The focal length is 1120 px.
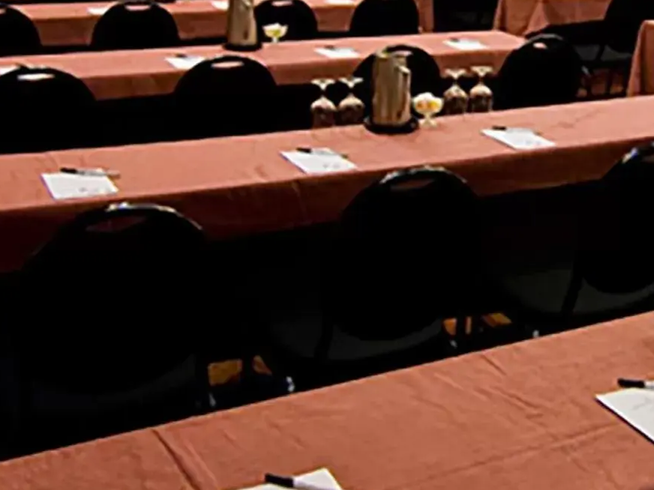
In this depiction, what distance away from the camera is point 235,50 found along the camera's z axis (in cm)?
496

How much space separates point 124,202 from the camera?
2859 millimetres

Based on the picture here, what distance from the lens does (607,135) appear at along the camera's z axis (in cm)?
371

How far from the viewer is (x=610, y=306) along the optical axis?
3204 millimetres

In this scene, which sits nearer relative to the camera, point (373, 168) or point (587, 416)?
point (587, 416)

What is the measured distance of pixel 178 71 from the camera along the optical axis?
4610 millimetres

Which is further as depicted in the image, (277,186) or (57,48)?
(57,48)

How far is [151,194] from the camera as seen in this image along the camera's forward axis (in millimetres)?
3060

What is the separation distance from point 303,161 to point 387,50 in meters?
1.05

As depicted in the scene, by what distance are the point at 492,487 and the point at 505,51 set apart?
3.64 m

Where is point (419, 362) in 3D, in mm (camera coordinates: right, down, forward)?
(245, 304, 2965)

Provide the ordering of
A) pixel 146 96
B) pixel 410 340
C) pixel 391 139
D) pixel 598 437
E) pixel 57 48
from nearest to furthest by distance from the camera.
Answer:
1. pixel 598 437
2. pixel 410 340
3. pixel 391 139
4. pixel 146 96
5. pixel 57 48

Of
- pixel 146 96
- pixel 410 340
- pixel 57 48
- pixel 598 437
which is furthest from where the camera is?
pixel 57 48

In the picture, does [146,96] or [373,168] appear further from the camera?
[146,96]

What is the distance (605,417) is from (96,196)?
1.65 m

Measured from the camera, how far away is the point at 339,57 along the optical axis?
4.86 m

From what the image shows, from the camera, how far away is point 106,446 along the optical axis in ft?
6.02

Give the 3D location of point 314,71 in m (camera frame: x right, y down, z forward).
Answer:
(-0.05, -0.74, 4.73)

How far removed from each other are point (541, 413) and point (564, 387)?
108mm

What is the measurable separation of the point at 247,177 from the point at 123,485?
5.22 feet

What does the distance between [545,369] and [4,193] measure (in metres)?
1.64

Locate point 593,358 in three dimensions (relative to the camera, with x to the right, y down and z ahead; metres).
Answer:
(0.50, 0.21, 2.08)

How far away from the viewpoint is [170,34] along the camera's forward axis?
5.57m
